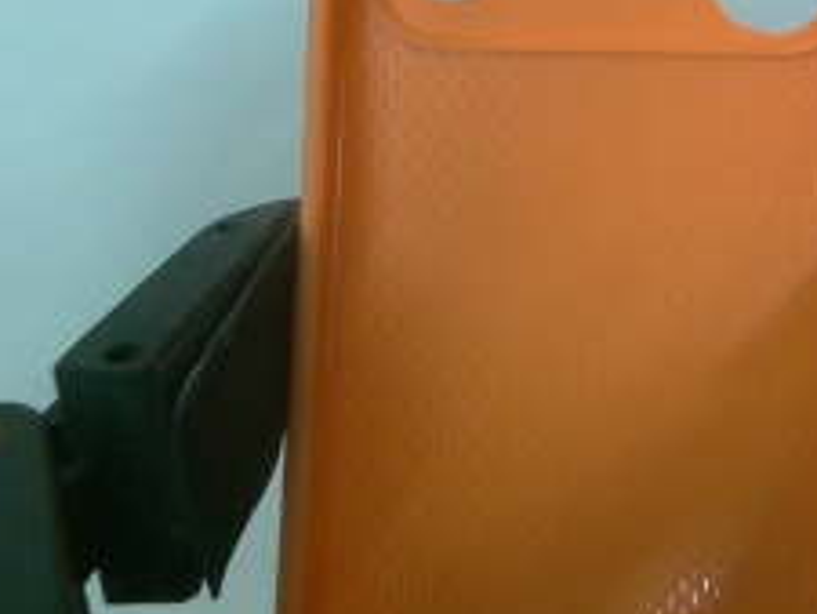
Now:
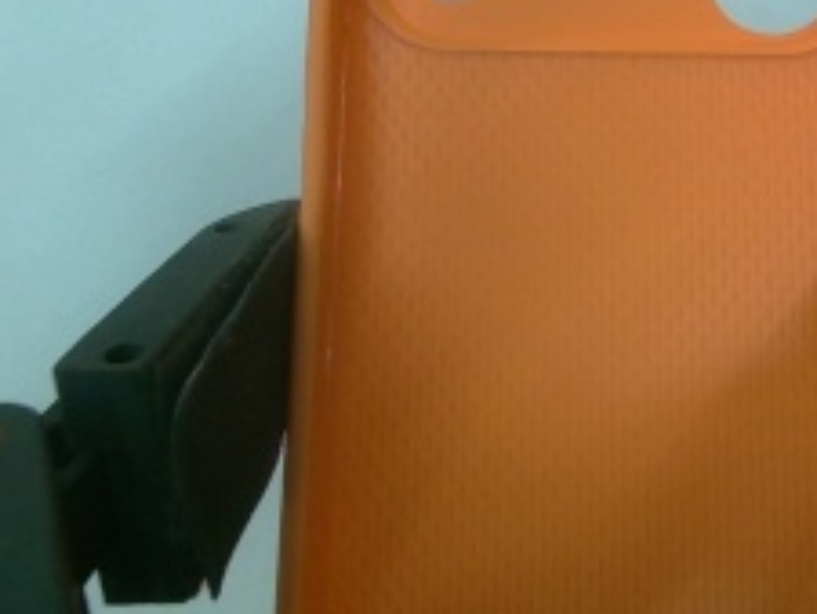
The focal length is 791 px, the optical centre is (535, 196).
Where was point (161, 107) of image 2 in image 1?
[189, 192]
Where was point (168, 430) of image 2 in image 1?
on the gripper
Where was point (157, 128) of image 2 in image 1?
[186, 220]
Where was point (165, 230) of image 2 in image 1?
hidden
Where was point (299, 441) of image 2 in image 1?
on the gripper
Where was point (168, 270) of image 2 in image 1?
on the gripper
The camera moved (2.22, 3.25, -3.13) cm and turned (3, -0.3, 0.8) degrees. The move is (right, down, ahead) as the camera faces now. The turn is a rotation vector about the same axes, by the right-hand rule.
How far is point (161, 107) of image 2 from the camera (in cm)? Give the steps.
Same point in image 1: (189, 192)
Lens distortion: small
Corrected for the turn = (189, 192) rotated by (-3, 0.3, -0.8) degrees = (194, 238)
Parallax in y = 238 - 107 = 131 px
Pixels from centre = 238 - 196 = 42 px
Depth = (focal length * move down - pixels from centre * move ahead) / parallax = (791 * 3.25 - 42 * (-3.13)) / 131 = (2570.75 - (-131.46)) / 131 = 2702.21 / 131 = 20.6 cm
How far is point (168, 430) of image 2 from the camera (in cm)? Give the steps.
Same point in image 1: it moves with the camera, so can't triangulate
Depth by eye ≈ 6.2 cm
